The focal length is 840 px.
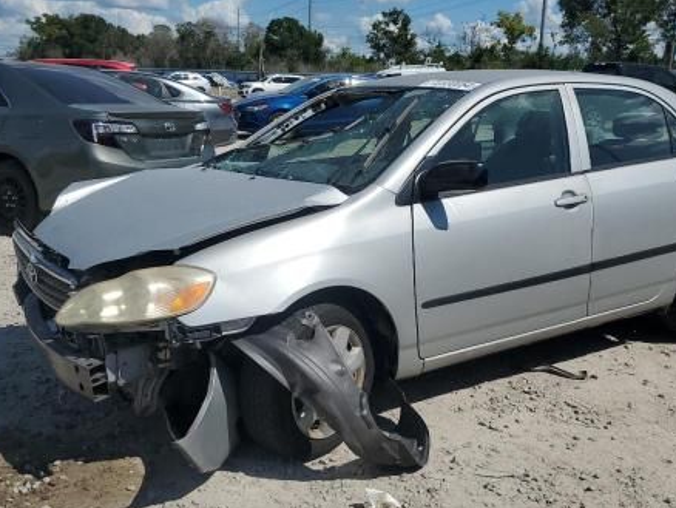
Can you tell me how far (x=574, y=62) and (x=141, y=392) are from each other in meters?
54.5

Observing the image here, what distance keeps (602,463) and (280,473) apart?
1.41 m

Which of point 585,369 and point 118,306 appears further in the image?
point 585,369

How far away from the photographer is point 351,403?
3.31 metres

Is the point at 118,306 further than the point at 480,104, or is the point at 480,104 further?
the point at 480,104

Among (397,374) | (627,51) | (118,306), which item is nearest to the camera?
(118,306)

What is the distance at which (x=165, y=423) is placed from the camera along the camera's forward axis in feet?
11.7

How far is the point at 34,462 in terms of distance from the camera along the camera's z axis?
11.9 feet

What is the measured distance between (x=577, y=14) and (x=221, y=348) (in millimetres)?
62148

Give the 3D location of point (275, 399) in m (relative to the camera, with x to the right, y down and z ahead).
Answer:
(-0.25, 0.58, 3.39)

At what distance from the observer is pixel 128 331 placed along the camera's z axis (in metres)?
3.13

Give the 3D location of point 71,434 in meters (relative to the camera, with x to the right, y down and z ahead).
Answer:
(-1.22, 0.83, 3.87)

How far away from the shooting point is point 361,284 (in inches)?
140

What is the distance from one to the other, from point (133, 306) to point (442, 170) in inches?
58.1

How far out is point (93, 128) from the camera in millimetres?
7043

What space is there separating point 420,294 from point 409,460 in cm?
74

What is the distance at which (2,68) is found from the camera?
7814 millimetres

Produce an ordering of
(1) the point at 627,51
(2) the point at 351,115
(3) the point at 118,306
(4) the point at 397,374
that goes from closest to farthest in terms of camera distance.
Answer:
(3) the point at 118,306, (4) the point at 397,374, (2) the point at 351,115, (1) the point at 627,51

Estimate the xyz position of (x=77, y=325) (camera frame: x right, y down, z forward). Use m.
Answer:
(-0.96, 0.26, 3.11)

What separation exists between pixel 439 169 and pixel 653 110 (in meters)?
1.97

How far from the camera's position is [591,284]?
4441mm

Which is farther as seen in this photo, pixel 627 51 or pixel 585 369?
pixel 627 51

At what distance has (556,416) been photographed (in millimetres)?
4153
